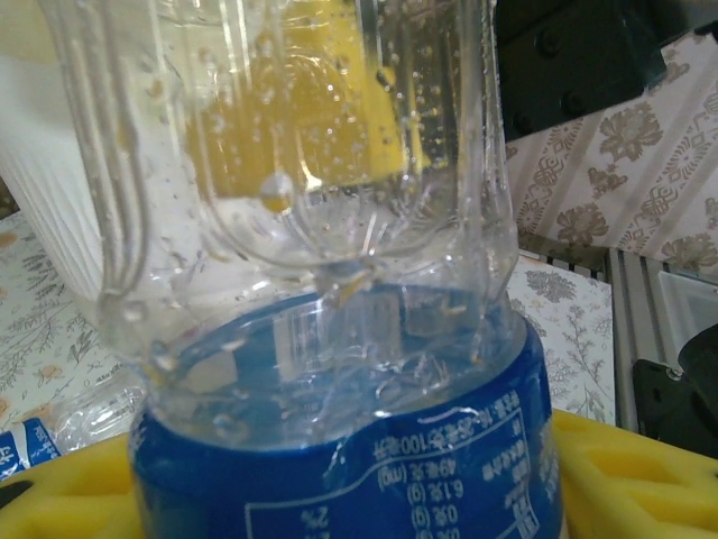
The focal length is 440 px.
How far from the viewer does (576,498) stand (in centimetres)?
7.0

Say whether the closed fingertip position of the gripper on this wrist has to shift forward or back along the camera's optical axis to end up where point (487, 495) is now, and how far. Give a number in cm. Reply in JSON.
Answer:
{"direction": "back", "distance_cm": 5.2}

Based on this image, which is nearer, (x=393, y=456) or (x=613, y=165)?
(x=393, y=456)

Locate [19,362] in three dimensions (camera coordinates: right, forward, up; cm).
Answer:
(-30.0, 37.8, -8.0)

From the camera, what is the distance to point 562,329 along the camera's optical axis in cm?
48.0

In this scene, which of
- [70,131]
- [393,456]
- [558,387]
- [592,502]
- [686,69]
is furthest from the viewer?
[686,69]

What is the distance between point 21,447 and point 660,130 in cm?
65.9

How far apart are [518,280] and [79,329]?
0.48 meters

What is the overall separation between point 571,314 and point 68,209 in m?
0.49

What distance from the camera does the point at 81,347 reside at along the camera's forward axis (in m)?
0.40

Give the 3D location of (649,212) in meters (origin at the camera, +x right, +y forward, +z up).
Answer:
(0.371, 0.562, 0.074)

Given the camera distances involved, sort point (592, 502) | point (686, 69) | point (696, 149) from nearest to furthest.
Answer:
point (592, 502)
point (686, 69)
point (696, 149)

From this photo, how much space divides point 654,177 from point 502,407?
61.3 centimetres

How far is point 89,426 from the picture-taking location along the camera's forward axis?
0.29 m

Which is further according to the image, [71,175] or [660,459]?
[71,175]

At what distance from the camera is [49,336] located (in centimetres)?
40.0

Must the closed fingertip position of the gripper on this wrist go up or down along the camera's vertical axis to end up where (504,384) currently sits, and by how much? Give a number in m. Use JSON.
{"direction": "up", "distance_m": 0.022}

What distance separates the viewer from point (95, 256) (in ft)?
1.07

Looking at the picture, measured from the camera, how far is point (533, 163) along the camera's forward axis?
0.58m

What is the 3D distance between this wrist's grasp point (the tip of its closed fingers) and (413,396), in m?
0.05

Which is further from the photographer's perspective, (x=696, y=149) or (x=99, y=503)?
(x=696, y=149)

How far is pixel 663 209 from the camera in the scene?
1.814ft

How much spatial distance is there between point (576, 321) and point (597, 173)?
0.20 meters

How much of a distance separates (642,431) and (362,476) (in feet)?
1.46

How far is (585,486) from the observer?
0.07 metres

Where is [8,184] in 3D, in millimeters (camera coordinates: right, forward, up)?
(-255, 312, 62)

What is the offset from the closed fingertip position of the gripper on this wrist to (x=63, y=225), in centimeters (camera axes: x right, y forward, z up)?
(-21.7, 21.7, 6.7)
